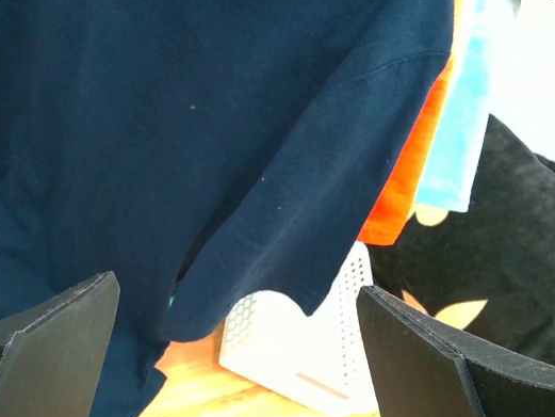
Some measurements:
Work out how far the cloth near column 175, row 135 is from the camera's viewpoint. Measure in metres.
0.274 meters

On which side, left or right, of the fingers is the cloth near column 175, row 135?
left

